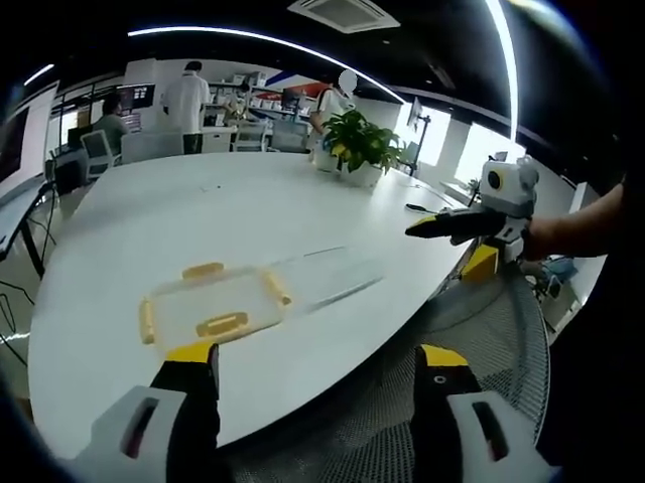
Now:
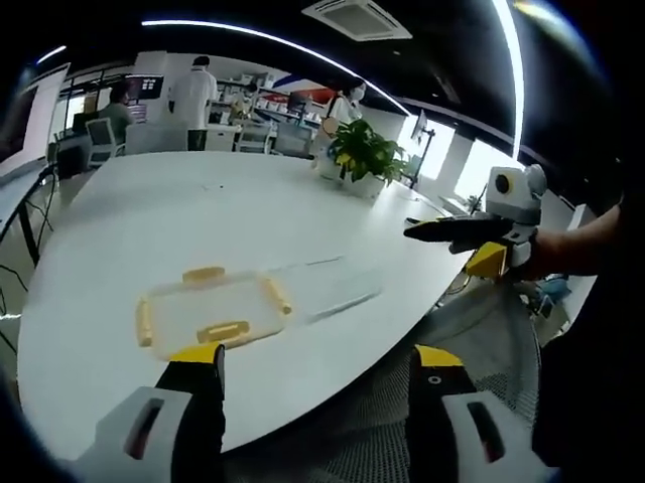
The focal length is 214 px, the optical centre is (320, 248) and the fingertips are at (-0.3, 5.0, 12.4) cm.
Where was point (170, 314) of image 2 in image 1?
[172, 311]
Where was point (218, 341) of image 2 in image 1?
[216, 336]
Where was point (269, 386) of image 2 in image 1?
[268, 378]
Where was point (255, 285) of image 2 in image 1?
[254, 279]
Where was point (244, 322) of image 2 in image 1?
[243, 313]
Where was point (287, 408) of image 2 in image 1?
[286, 399]
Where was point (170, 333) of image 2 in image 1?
[172, 329]
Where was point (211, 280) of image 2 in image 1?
[209, 276]
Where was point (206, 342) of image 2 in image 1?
[205, 336]
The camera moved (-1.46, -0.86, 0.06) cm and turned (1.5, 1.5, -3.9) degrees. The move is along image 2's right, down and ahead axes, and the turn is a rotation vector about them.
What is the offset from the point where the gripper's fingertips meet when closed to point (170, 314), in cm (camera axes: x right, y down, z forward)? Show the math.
Match in image 1: (172, 311)
Lens distortion: too large to triangulate
Depth ≈ 21.1 cm
Right of the camera ≈ -18.9 cm
Down from the camera ≈ 8.3 cm
Offset = (right, down, depth) − fingertips = (-18.9, 8.3, 21.1) − (-0.3, 5.0, 12.4) = (-18.6, 3.3, 8.7) cm
Between the fingers? no
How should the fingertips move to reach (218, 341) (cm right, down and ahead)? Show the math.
Match in image 1: (216, 336)
Lens distortion: large, but it mostly cancels out here
With the camera's turn undone = (216, 336) rotated by (-1.5, -1.5, 3.9) degrees = (202, 336)
Disparity in x = 202 − 218 = -16 px
Pixels from centre = 202 − 320 = -118 px
Depth = (focal length × move right − pixels from centre × move ahead) / disparity = (214 × (-1.46) − (-118) × 0.06) / (-16) = (-312.44 − (-7.08)) / (-16) = -305.36 / (-16) = 19.1 cm
Right of the camera ≈ -10.8 cm
Down from the camera ≈ 9.8 cm
Offset = (right, down, depth) − fingertips = (-10.8, 9.8, 19.1) − (-0.3, 5.0, 12.4) = (-10.5, 4.8, 6.7) cm
Between the fingers? no
